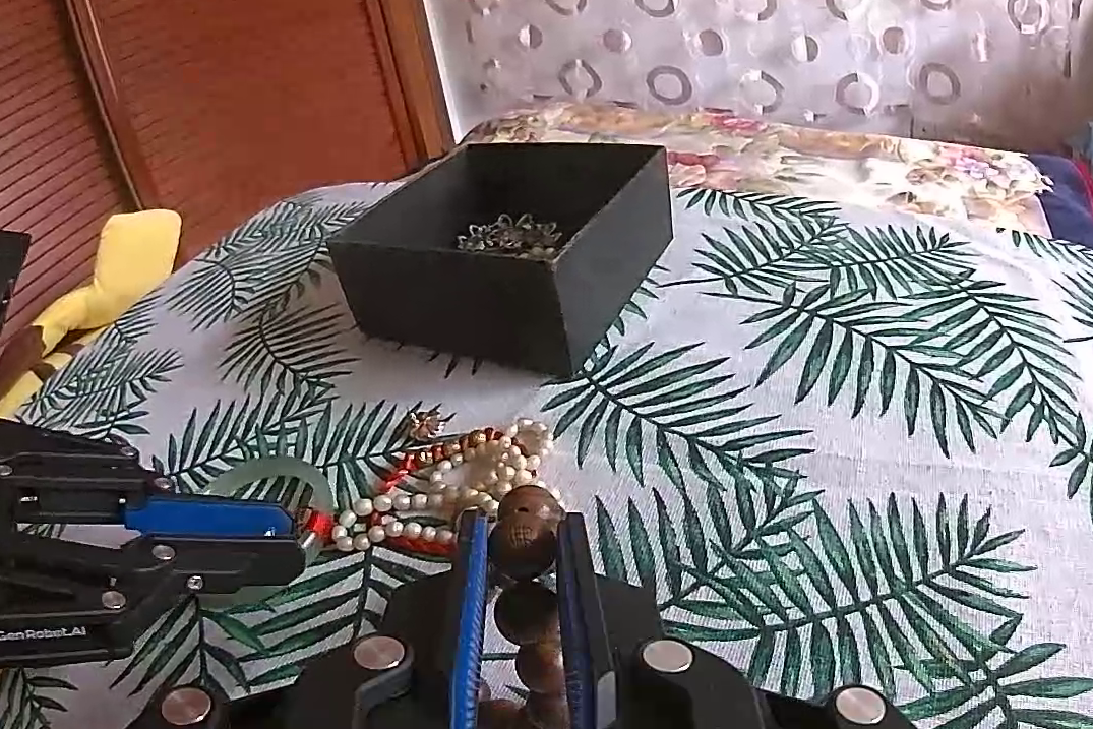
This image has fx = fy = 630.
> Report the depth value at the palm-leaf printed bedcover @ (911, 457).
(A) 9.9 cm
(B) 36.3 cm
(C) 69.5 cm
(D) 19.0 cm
D
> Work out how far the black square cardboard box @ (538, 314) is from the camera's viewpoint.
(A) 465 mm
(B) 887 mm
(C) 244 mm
C
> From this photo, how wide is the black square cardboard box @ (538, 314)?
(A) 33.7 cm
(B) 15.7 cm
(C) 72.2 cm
B
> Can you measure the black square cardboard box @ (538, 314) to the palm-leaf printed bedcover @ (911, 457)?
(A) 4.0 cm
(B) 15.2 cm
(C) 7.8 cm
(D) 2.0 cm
B
